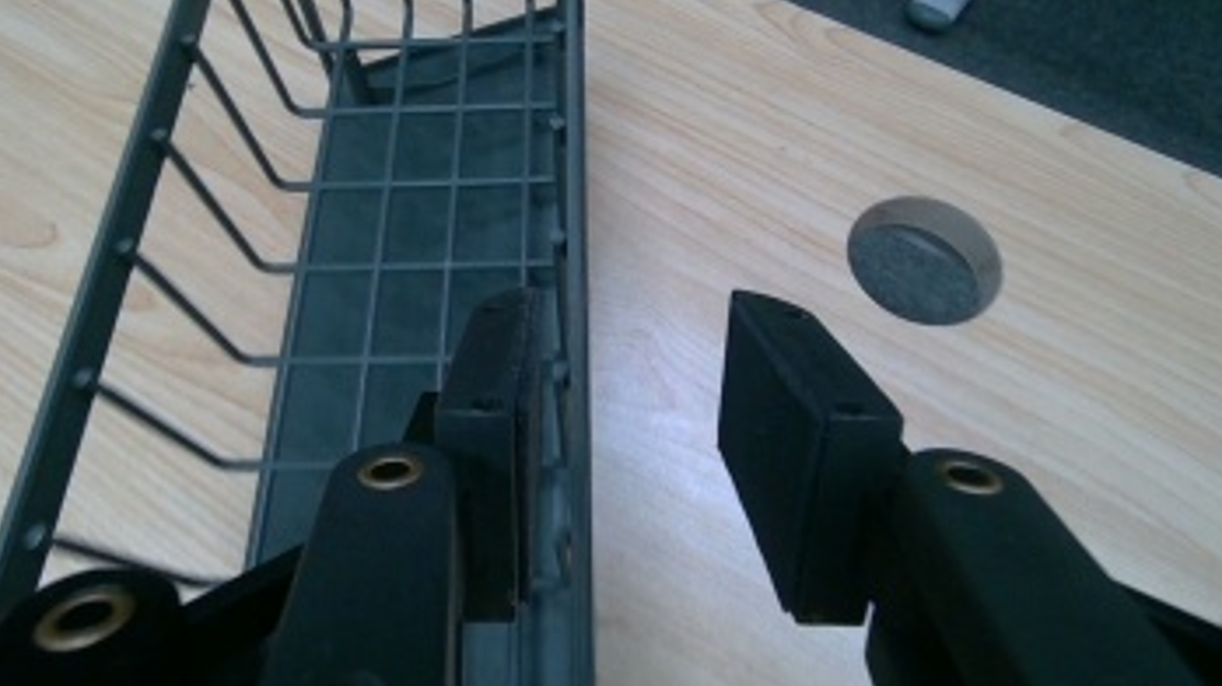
Question: Does the grey round inset at (922, 250) measure wider than 0.03 m across? Yes or no?
Answer: yes

Question: How far off is the grey round inset at (922, 250) from whoever took this picture?
Answer: 0.267 m, roughly.

